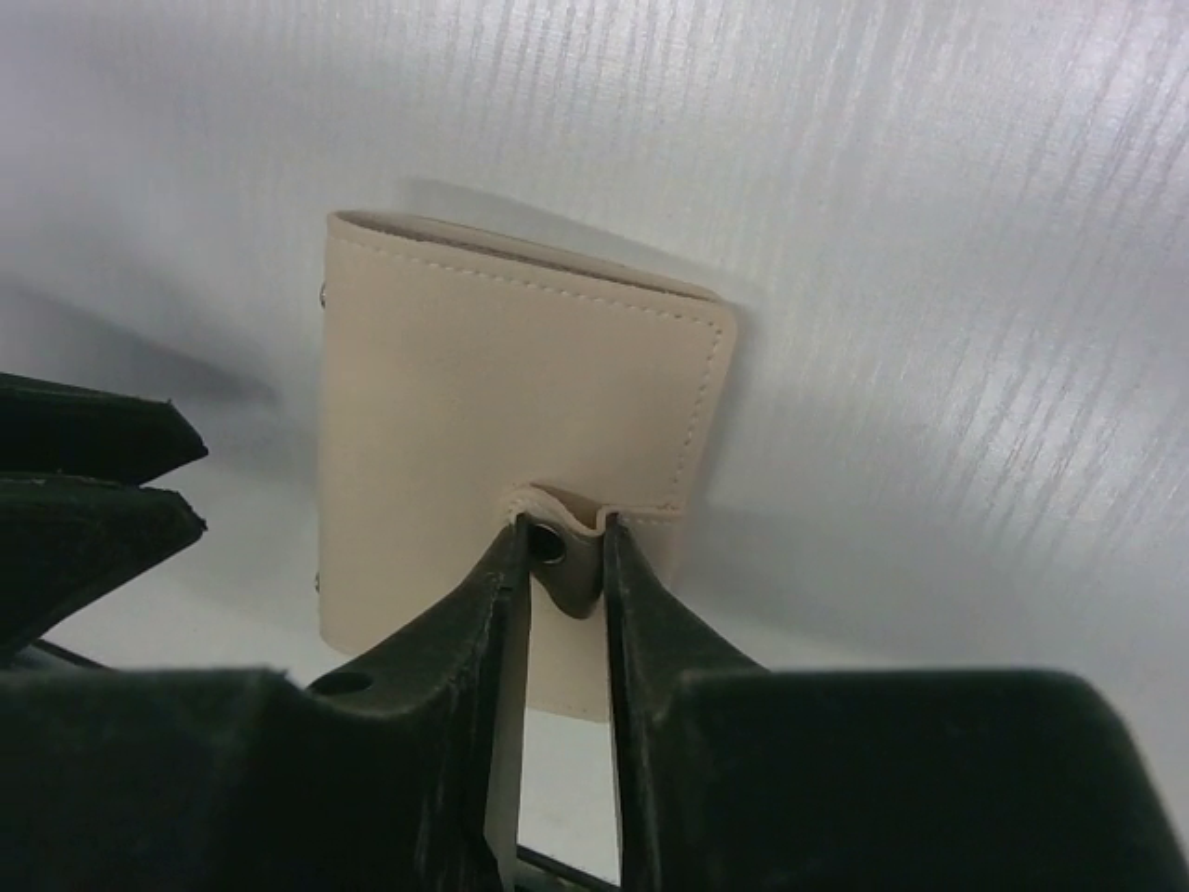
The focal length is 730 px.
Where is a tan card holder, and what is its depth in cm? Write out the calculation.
Position in the image: (506, 376)
Edge pixels: (321, 430), (702, 444)
Span in the image = √((702 − 321)² + (444 − 430)²) = 381 px
True span ≈ 7.8 cm
Depth = focal length × true span ÷ span in the image = 730 × 7.8 ÷ 381 = 14.9 cm
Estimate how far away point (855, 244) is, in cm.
12.8
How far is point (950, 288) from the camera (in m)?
0.126
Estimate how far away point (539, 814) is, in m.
0.206
